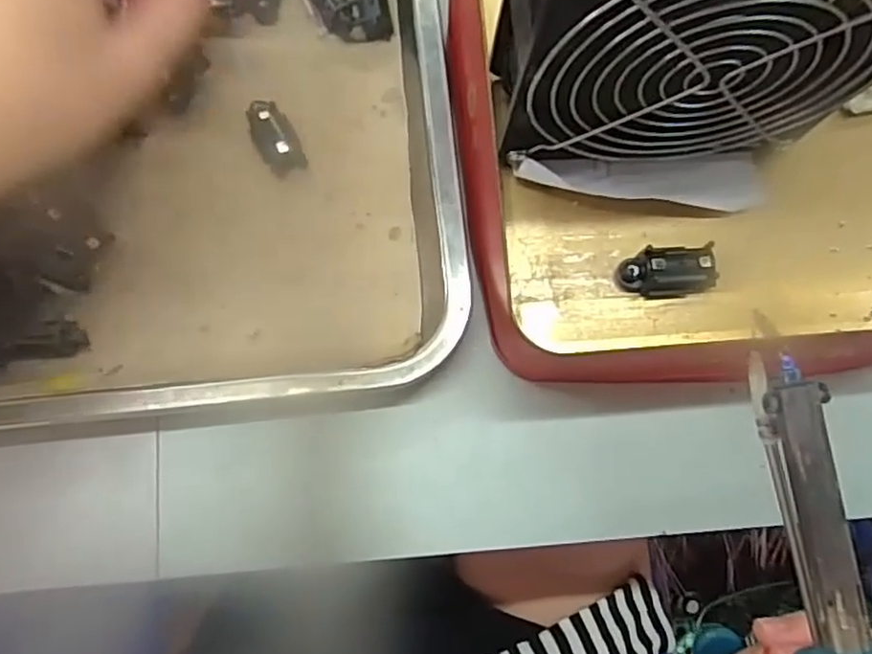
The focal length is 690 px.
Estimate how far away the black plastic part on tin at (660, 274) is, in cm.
25.8
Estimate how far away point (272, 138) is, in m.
0.30
